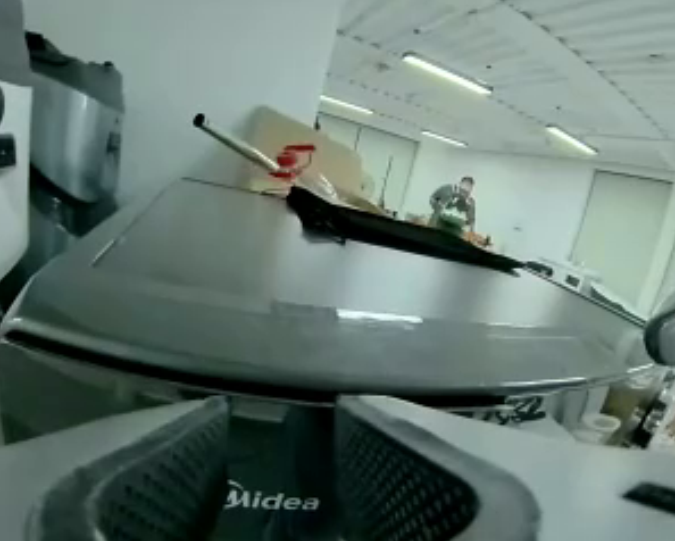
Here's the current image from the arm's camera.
How much distance lies between the detergent drawer at (273, 505) and the surface at (444, 44), point to point? Measure in cm. Round it.

Measured in 3D, the distance from the detergent drawer at (273, 505) to the surface at (444, 44) is 382 cm.

Say the depth of the detergent drawer at (273, 505). Measure in cm. Round it.

Relative to the camera, the detergent drawer at (273, 505) sits at a depth of 12 cm.

Is the surface at (576, 373) or the surface at (444, 44) the nearer one?

Of the surface at (576, 373) and the surface at (444, 44), the shallower in depth is the surface at (576, 373).

How far apart are the surface at (560, 255) and the surface at (87, 151) in real space, point to point? Measure in cm. Round it.

Straight-line distance, the surface at (560, 255) to the surface at (87, 151): 610 cm.

Tell me if the surface at (87, 151) is nearer to the camera than 170 cm.

yes

